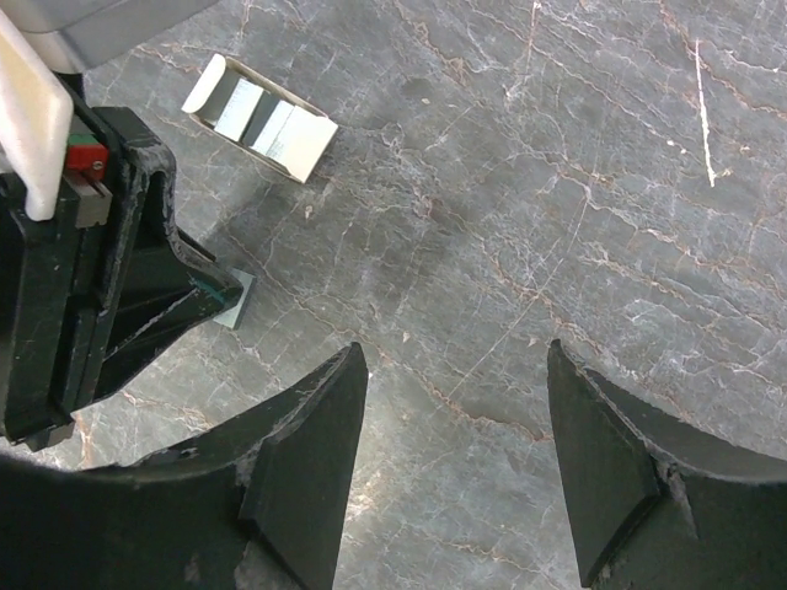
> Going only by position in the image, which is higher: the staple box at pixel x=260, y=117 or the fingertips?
the staple box at pixel x=260, y=117
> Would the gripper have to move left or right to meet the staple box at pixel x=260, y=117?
left
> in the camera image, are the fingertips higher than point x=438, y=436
yes
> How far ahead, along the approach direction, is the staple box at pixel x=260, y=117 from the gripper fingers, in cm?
around 12.9 cm
